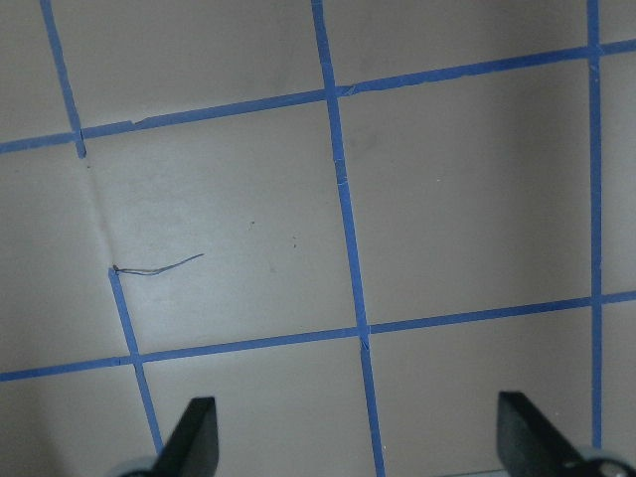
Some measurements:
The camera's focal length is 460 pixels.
Tell me whether the spot at [179, 449] is closer to the camera than the spot at [230, 422].
Answer: yes
How far back from the lens is the spot at [437, 402]? Answer in a sentence.
Answer: From the lens, the spot at [437, 402] is about 50.2 centimeters away.
distance camera the spot at [380, 63]
Answer in a sentence.
Answer: From the lens, the spot at [380, 63] is about 42.1 centimeters away.
For this image, determine the depth of the spot at [276, 73]. Answer in a sentence.
Answer: In this image, the depth of the spot at [276, 73] is roughly 42.6 centimeters.
